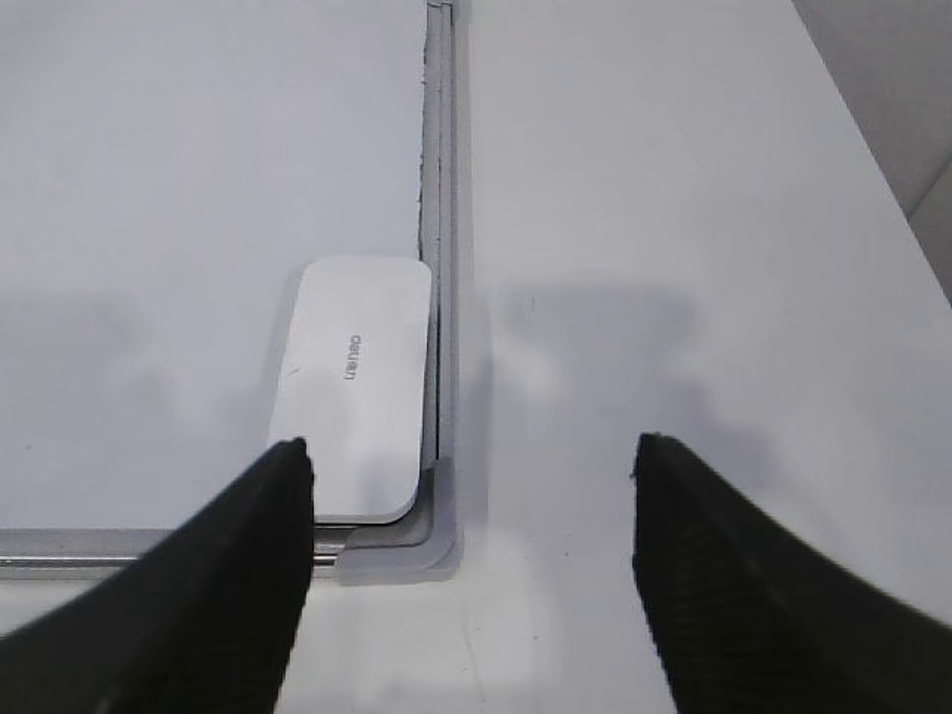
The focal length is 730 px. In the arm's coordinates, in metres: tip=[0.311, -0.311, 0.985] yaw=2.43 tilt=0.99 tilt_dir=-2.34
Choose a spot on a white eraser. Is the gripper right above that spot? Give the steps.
White eraser: at (348, 397)
Spot straight below the gripper: (423, 663)
Gap right in the picture ~ -0.034 m
Gap up in the picture ~ 0.095 m
Picture right, in the arm's axes = (cos(yaw), sin(yaw)) = (cos(2.43), sin(2.43)) = (-0.757, 0.653)
Picture up, in the arm's axes = (-sin(yaw), cos(yaw)) = (-0.653, -0.757)
Move = gap right * picture right + gap up * picture up = -0.034 * (-0.757, 0.653) + 0.095 * (-0.653, -0.757) = (-0.036, -0.094) m
Target = tip + move = (0.311, -0.311) + (-0.036, -0.094) = (0.275, -0.405) m
Length of the move = sqrt((-0.036)**2 + (-0.094)**2) = 0.101 m
Lined up (within 0.02 m)? 0.101 >= 0.02, so no
